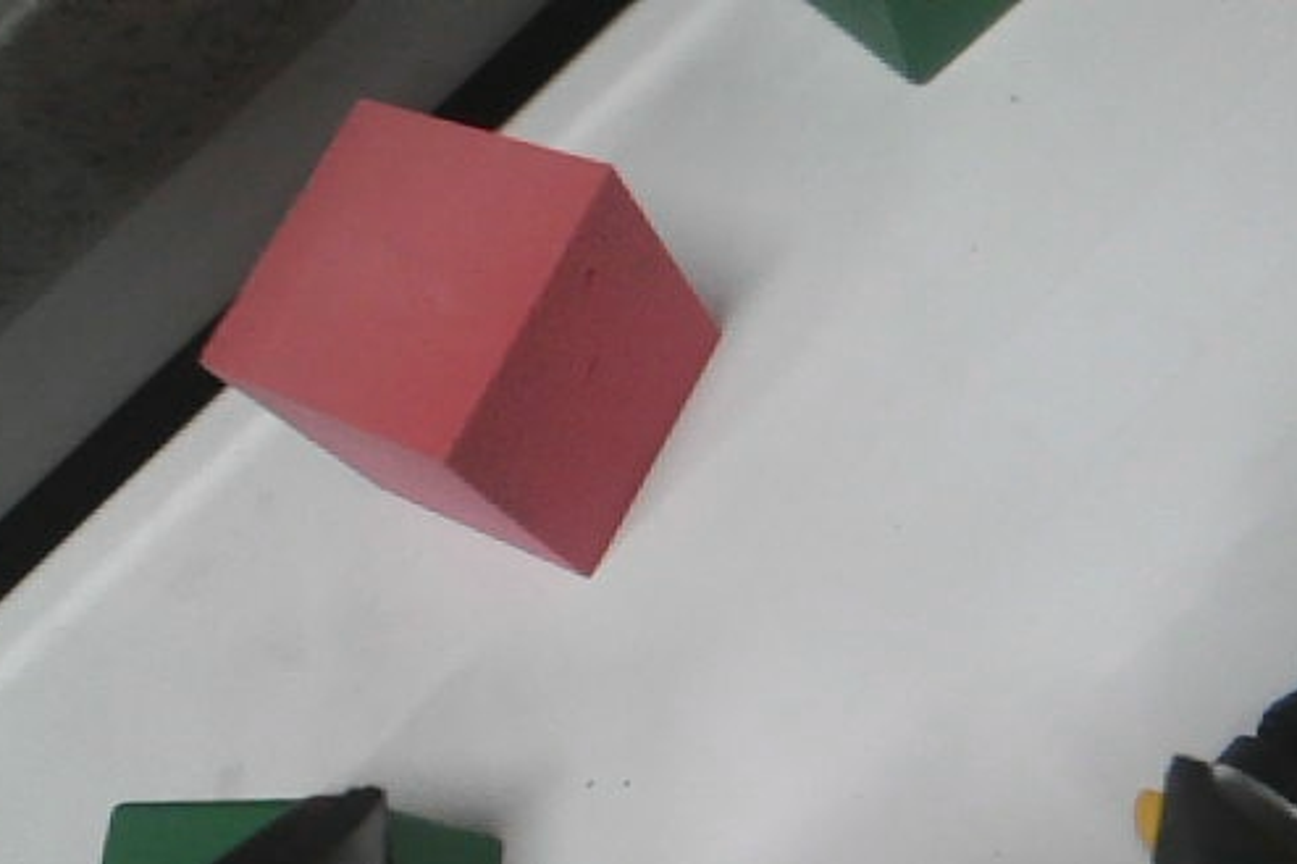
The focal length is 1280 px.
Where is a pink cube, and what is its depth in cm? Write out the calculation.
Pixel: (463, 313)
Edges: (288, 213), (674, 422)
Size in the image = sqrt((674 - 288)^2 + (422 - 213)^2) = 439 px
Physical size ≈ 8.2 cm
Distance from the camera = focal length * physical size / size in the image = 1280 * 8.2 / 439 = 23.9 cm
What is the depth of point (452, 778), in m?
0.259
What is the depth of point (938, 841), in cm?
22.6
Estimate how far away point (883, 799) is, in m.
0.231
